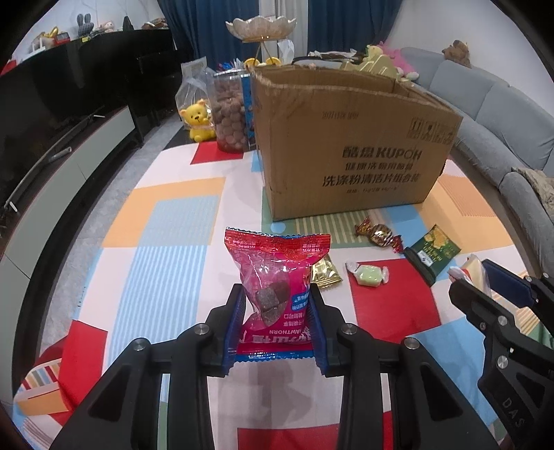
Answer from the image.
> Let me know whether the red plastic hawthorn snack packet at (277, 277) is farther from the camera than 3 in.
yes
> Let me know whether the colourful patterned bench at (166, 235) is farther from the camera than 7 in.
yes
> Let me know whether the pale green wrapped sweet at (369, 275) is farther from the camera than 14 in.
no
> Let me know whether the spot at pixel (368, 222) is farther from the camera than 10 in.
no
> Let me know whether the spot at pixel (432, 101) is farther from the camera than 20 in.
no
